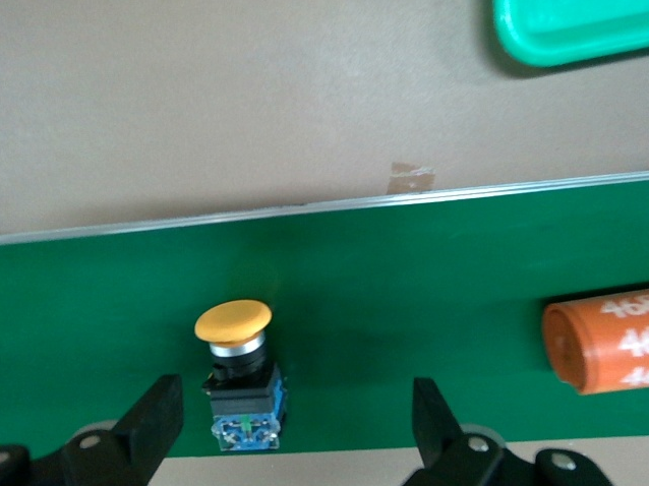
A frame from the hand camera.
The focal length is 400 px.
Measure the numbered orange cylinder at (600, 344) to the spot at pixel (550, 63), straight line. About 15.4 centimeters.
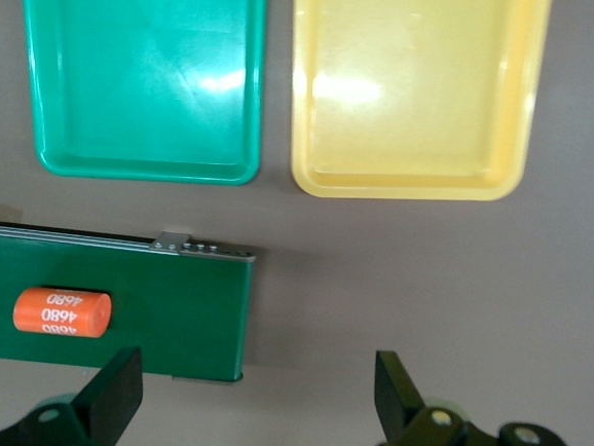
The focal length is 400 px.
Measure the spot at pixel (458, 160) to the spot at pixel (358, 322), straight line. About 24.0 centimeters.
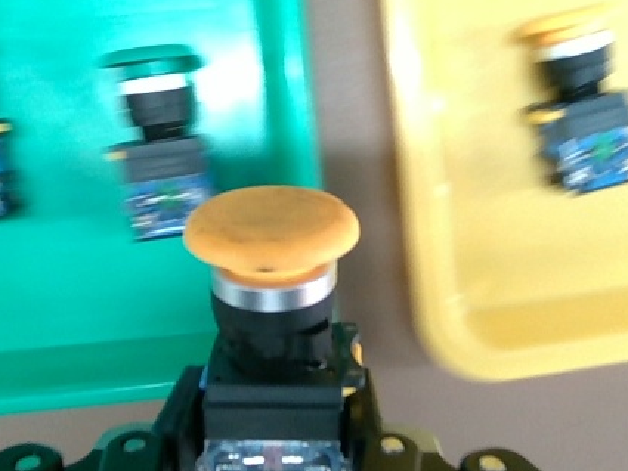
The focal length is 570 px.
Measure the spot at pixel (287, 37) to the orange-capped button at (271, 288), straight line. About 14.4 centimeters.
